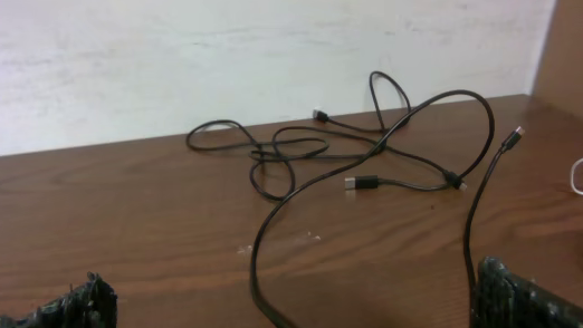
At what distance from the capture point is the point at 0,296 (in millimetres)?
314

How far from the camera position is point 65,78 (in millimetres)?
533

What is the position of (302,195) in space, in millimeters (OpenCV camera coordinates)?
(12, 38, 430)

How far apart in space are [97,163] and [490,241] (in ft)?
1.695

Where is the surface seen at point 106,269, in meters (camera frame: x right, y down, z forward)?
(-0.177, 0.101, 0.339)

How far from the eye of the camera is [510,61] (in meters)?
0.647

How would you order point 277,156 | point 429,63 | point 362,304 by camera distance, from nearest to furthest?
point 362,304
point 277,156
point 429,63

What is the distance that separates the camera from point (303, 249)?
350 mm

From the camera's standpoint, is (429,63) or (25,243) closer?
(25,243)

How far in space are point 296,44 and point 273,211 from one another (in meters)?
0.295

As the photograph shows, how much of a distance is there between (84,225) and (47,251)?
4.5cm

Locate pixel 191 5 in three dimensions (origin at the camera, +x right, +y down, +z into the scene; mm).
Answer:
(-143, -226, 520)

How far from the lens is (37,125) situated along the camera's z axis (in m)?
0.556

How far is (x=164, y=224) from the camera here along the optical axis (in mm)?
395

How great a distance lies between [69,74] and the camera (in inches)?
20.90

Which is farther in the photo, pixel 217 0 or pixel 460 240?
pixel 217 0

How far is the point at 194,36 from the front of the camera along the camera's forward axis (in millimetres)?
539

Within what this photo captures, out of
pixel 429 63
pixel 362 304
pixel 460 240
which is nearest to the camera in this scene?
pixel 362 304

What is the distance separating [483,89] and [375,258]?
0.479 m

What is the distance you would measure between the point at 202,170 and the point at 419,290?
1.043 ft

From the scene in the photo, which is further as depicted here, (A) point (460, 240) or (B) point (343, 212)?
(B) point (343, 212)

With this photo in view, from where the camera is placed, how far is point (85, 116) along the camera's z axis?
0.564 metres

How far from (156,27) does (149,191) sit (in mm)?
243
